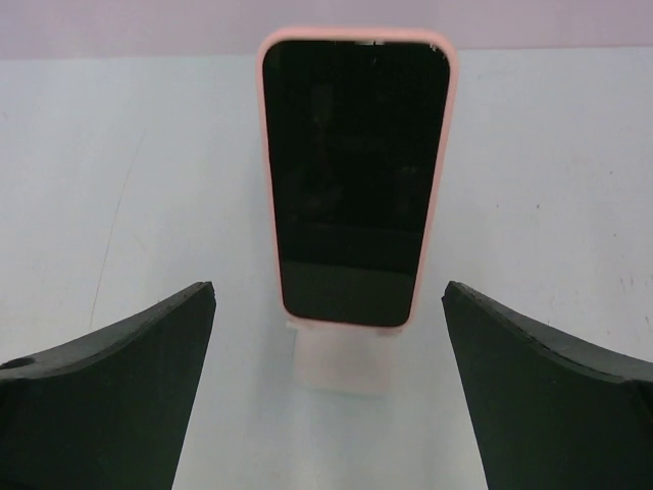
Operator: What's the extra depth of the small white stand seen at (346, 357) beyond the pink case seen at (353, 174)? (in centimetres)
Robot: 9.1 cm
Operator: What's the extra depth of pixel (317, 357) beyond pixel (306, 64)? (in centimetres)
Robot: 11.6 cm
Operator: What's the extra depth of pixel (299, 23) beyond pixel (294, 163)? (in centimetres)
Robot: 17.8 cm
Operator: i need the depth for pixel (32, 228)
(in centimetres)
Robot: 33.0 cm
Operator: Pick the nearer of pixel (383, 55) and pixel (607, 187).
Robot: pixel (383, 55)
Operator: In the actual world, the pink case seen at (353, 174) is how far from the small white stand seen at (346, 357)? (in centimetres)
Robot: 13.9 cm
